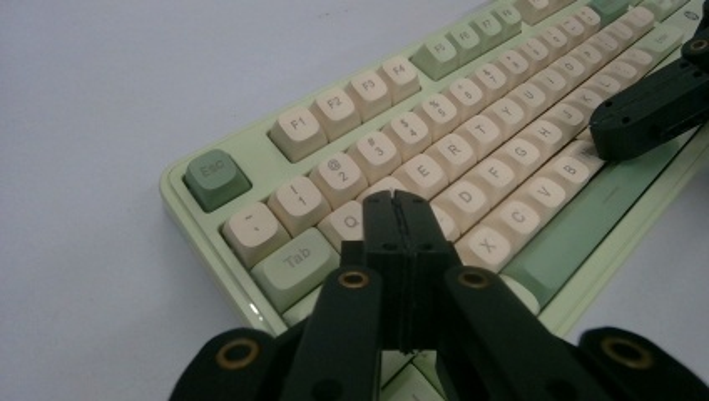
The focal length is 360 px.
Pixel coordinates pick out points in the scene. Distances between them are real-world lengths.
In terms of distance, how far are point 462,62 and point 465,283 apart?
0.15 meters

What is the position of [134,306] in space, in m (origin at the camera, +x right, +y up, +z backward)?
(-0.086, -0.041, -0.141)

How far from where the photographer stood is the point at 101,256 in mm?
151

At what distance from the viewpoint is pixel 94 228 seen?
0.518 ft

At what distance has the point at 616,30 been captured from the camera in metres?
0.21

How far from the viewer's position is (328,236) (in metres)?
0.13

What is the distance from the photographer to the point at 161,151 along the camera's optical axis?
0.18 metres

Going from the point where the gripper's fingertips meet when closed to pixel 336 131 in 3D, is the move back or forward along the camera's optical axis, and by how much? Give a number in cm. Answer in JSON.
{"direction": "forward", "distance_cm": 4.1}

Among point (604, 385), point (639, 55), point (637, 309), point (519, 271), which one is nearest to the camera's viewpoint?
point (604, 385)

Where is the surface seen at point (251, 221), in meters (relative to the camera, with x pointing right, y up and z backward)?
(-0.035, -0.007, -0.125)

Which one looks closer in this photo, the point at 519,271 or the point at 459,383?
the point at 459,383

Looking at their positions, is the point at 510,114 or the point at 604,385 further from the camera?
the point at 510,114

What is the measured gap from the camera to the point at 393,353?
10.4 centimetres

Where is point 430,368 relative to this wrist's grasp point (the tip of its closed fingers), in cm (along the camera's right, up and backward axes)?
(1.3, -4.2, 0.6)

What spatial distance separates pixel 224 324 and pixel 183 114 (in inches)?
4.71

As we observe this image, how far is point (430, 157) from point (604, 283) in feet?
0.27

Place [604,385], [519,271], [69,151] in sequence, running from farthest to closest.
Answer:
1. [69,151]
2. [519,271]
3. [604,385]

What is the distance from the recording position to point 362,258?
0.264 feet

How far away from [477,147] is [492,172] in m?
0.01

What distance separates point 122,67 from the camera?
0.21 metres

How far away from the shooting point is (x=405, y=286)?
7.6 cm

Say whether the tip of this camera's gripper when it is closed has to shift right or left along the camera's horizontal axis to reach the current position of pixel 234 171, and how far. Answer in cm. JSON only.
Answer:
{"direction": "left", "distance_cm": 5.4}

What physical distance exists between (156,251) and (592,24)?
264 mm

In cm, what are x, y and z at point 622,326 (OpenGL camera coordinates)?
(11.1, -5.2, -14.8)

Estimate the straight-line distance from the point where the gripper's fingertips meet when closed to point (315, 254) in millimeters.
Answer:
27

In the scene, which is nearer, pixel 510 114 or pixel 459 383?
pixel 459 383

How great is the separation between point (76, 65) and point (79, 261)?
0.13m
